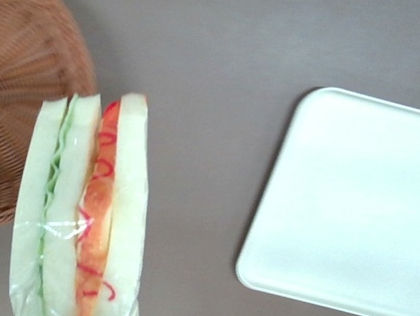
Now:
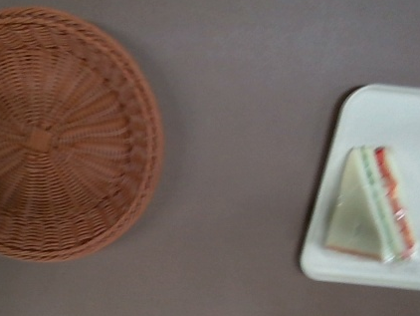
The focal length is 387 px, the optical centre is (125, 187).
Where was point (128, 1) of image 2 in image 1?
out of view
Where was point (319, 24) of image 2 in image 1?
[285, 13]
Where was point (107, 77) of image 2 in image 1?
[50, 36]
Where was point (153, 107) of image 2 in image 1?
[88, 73]
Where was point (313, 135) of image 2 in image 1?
[264, 133]
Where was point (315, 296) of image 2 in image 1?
[248, 306]
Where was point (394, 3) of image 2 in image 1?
[367, 1]
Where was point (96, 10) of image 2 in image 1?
out of view
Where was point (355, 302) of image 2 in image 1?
out of view
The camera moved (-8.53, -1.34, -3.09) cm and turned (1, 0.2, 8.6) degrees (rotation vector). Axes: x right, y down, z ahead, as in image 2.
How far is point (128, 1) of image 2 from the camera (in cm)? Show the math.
In image 1: out of view, so can't triangulate
Estimated depth ~ 43.9 cm
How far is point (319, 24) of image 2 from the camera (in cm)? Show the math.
In image 1: (285, 13)
Lens distortion: small
With the camera's turn undone = (285, 13) rotated by (-1, -0.2, -8.6) degrees = (255, 0)
Disparity in x = 255 - 319 = -64 px
Pixels from centre = 255 - 125 = 130 px
Depth = (focal length * move right - pixels from centre * move ahead) / disparity = (387 * (-8.53) - 130 * (-3.09)) / (-64) = (-3301.11 - (-401.7)) / (-64) = -2899.41 / (-64) = 45.3 cm
